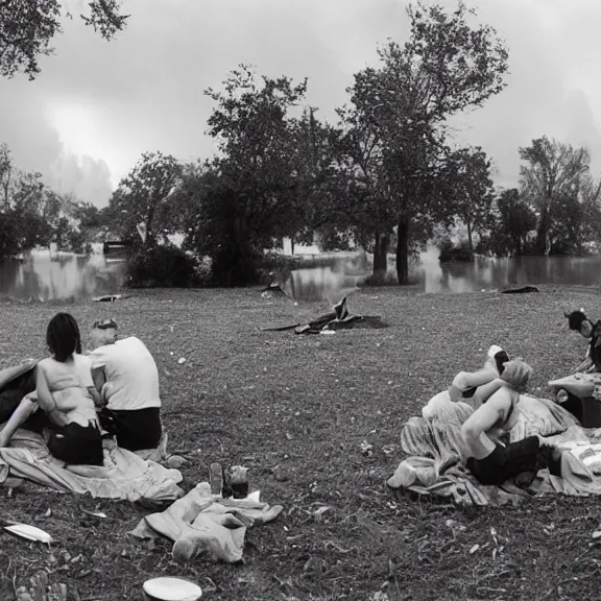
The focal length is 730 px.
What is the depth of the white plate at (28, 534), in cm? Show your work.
Opposite edges: (4, 526), (51, 541)
True span ≈ 36.4 cm
Apparent span = √((51 - 4)² + (541 - 526)²) = 49 px
Distance from the camera = focal length · true span / apparent span = 730 · 36.4 / 49 = 542.3 cm
